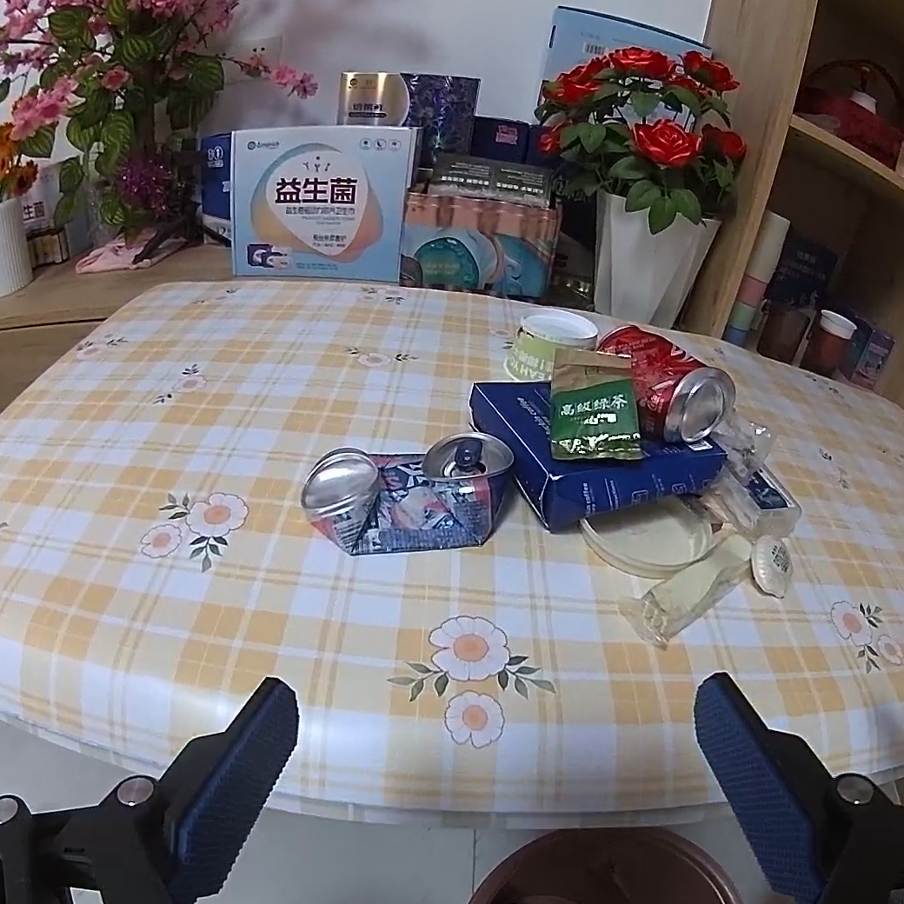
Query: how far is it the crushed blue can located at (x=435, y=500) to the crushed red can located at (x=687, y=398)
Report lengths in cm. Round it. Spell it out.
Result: seventeen centimetres
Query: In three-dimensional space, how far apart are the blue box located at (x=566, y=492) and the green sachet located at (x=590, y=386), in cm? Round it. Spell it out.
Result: eight centimetres
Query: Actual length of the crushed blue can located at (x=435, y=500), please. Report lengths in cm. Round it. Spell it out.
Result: twelve centimetres
